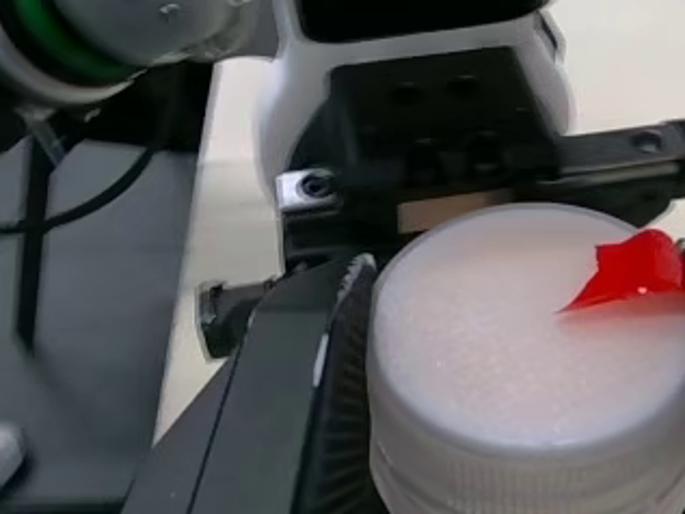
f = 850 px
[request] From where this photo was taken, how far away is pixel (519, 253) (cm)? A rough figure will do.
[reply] Roughly 10 centimetres.
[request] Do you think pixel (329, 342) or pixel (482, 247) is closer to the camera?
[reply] The closer one is pixel (329, 342).
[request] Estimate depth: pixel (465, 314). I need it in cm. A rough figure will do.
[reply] It's roughly 10 centimetres from the lens.
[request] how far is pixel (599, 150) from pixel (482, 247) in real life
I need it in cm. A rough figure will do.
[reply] ~4 centimetres
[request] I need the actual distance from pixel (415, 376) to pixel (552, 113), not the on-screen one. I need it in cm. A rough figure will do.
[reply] Around 7 centimetres, point to point.
